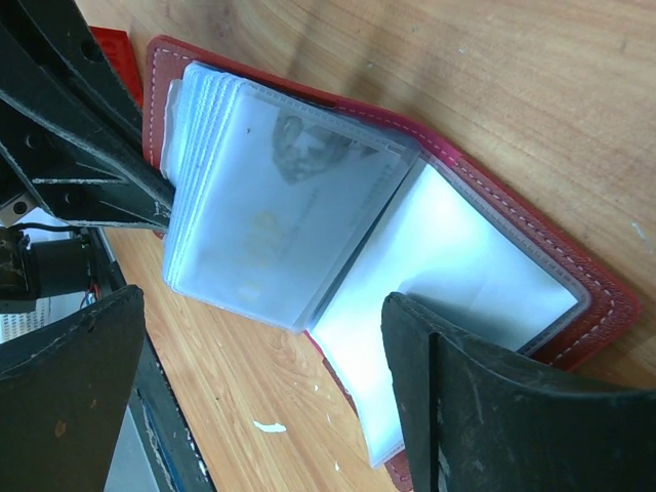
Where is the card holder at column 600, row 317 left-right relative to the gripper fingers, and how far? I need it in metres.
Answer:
0.078m to the right.
